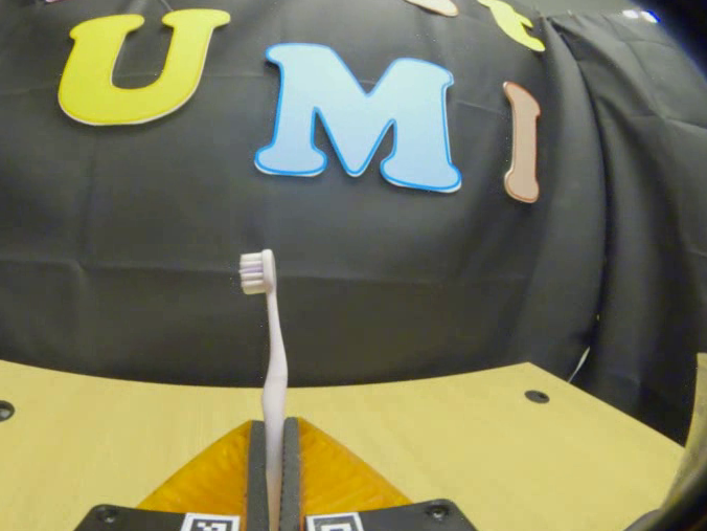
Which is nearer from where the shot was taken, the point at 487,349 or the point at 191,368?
the point at 191,368

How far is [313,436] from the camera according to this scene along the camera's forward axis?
0.116 m

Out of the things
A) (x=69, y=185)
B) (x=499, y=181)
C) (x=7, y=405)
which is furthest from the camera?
(x=499, y=181)

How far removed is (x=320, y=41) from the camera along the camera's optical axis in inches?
21.70

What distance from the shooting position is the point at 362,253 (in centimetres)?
61.8

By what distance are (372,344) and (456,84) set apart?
662mm

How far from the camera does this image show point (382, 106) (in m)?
0.604

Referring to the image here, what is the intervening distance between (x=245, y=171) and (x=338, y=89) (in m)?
0.266

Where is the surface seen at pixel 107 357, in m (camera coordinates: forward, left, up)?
(0.464, 0.437, -0.193)

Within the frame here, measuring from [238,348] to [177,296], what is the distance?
0.498ft

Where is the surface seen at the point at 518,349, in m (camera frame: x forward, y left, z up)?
(0.773, -0.442, -0.231)

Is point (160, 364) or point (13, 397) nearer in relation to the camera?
point (13, 397)

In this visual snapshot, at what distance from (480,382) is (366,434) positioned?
0.306 meters

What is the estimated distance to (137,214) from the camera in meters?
0.472

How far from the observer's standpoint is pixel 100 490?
0.182 m

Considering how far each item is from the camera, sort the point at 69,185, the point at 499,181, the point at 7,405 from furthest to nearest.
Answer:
1. the point at 499,181
2. the point at 69,185
3. the point at 7,405

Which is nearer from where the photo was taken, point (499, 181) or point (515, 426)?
point (515, 426)

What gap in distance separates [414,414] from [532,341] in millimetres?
502

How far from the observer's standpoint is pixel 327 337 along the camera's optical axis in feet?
1.976

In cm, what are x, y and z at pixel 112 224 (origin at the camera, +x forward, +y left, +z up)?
(45.7, 40.2, 8.6)

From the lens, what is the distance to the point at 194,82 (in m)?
0.483

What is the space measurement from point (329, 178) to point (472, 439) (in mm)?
532

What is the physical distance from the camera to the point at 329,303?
0.600 metres
